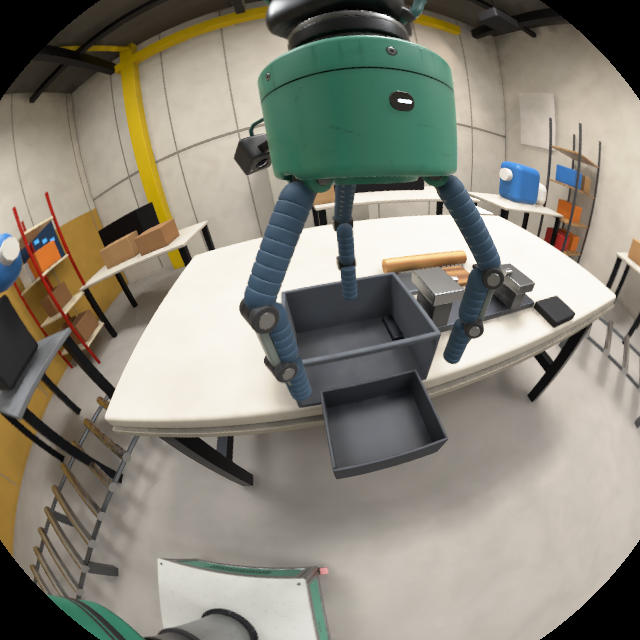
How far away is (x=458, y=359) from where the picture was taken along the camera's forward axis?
162 millimetres

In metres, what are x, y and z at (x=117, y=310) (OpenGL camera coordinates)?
(-2.938, 0.138, -2.502)

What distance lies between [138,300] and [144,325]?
2.871 feet

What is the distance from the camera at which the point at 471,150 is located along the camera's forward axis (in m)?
2.570

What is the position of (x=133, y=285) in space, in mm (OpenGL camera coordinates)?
(-3197, 591, -3093)

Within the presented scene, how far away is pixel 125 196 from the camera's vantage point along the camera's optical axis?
2.347m

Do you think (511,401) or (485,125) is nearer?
(511,401)

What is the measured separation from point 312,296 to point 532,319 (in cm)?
54.6

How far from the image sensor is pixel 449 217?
3.362 feet

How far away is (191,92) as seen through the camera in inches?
66.16

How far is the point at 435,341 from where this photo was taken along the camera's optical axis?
0.301 meters

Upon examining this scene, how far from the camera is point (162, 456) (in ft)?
3.224

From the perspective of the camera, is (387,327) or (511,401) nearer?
(387,327)

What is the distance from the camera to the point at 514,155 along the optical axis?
2.353 meters

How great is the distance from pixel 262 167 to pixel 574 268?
1.227 metres

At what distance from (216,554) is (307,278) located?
1.246 meters

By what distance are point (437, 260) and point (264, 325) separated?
64.6 centimetres

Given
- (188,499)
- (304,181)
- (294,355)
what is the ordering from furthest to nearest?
(188,499), (294,355), (304,181)

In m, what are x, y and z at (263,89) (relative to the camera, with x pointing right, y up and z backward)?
(-0.025, 0.101, -0.065)

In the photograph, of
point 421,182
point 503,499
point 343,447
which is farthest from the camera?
point 421,182

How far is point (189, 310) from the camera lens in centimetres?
63.4

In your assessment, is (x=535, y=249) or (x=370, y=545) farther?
(x=535, y=249)

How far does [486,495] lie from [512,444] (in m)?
0.311
